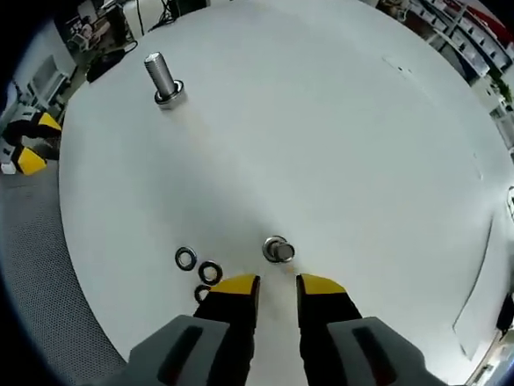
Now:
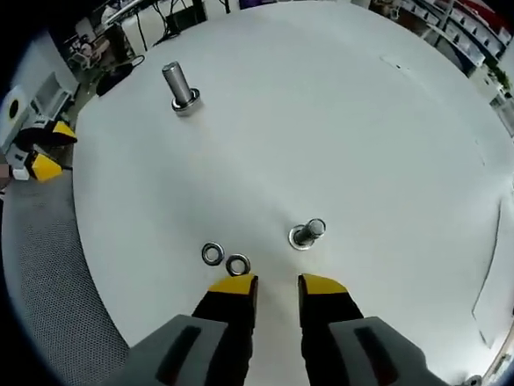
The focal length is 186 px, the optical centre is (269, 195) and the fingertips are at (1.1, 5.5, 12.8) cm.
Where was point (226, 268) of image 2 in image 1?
[199, 274]
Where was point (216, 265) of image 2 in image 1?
[189, 270]
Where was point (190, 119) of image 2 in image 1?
[173, 112]
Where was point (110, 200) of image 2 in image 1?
[92, 195]
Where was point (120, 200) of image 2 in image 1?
[102, 196]
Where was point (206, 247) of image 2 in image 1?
[180, 251]
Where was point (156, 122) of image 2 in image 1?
[141, 114]
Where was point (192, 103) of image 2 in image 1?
[176, 96]
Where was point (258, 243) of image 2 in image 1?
[230, 249]
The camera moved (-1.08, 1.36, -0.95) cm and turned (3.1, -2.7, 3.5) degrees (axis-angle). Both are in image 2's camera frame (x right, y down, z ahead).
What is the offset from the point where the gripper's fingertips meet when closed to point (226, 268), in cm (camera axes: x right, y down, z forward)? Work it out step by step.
Same point in image 1: (199, 274)
Lens distortion: too large to triangulate
Depth ≈ 13.7 cm
Right of the camera ≈ -3.5 cm
Down from the camera ≈ 5.9 cm
From the fingertips = (right, down, depth) - fingertips = (-3.5, 5.9, 13.7) - (1.1, 5.5, 12.8) = (-4.6, 0.4, 0.9) cm
Between the fingers? maybe
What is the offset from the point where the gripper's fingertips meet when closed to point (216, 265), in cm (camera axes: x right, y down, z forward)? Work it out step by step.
Same point in image 1: (189, 270)
Lens distortion: too large to triangulate
Depth ≈ 13.8 cm
Right of the camera ≈ -4.3 cm
Down from the camera ≈ 5.7 cm
From the fingertips = (right, down, depth) - fingertips = (-4.3, 5.7, 13.8) - (1.1, 5.5, 12.8) = (-5.4, 0.2, 1.0) cm
Between the fingers? no
